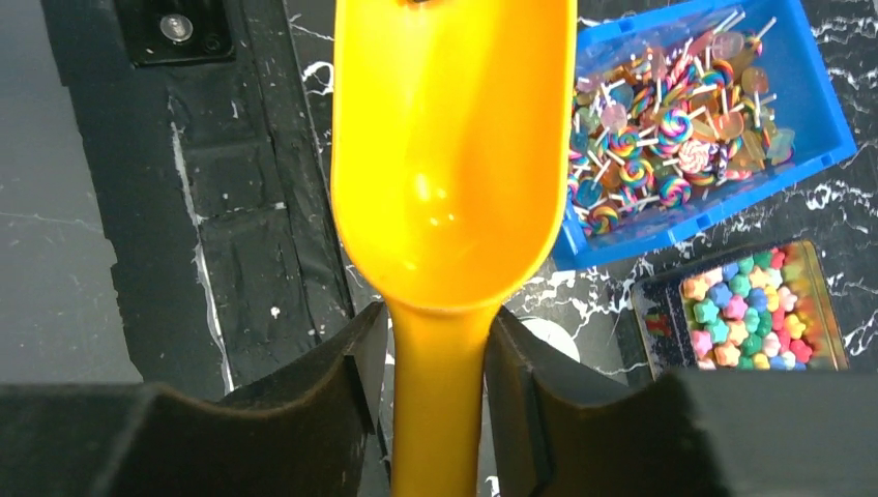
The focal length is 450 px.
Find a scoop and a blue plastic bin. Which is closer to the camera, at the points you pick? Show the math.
Scoop: pixel (456, 66), depth: about 12.4 cm
Blue plastic bin: pixel (806, 106), depth: about 35.8 cm
Depths: 12.4 < 35.8
Answer: scoop
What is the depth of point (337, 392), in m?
0.08
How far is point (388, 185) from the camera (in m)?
0.12
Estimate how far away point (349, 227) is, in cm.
11.3
